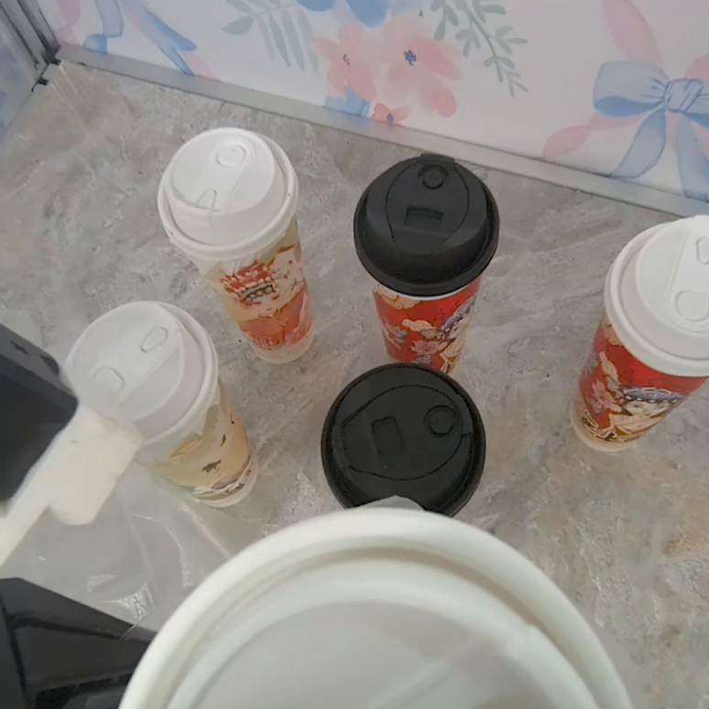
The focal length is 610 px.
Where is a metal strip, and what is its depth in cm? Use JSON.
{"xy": [329, 118], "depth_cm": 64.3}
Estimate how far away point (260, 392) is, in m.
0.539
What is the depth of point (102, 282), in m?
0.585
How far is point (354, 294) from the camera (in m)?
0.568
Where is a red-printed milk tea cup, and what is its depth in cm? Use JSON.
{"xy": [688, 281], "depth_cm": 34.0}
